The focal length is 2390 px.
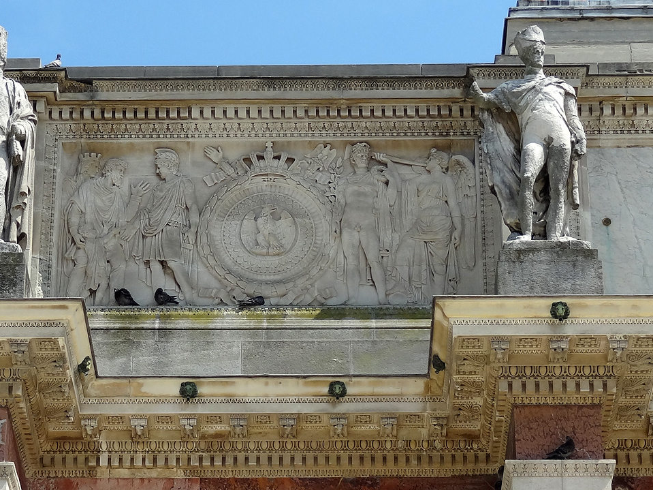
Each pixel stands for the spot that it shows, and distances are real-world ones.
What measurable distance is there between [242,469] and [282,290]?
227 centimetres

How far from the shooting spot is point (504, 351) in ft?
70.3

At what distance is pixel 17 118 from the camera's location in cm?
2307

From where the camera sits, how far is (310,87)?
81.9 ft

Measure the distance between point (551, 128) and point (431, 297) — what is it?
2.35 metres

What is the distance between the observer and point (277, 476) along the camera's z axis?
22.7 metres

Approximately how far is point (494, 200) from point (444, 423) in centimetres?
303

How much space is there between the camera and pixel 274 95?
25.0 metres

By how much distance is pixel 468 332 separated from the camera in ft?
69.9

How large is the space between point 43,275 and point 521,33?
5348 millimetres

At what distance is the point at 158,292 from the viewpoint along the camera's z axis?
78.8 feet

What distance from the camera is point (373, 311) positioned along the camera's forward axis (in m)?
23.9

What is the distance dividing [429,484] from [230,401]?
82.7 inches

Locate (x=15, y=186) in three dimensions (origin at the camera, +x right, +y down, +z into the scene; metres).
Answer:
(-3.00, -0.56, 22.98)

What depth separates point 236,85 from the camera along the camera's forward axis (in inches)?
984

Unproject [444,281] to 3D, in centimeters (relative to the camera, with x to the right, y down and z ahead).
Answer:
(119, 37, 2432)

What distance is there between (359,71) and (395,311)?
108 inches

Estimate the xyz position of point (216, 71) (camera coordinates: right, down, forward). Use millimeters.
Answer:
(-1157, -1814, 25085)
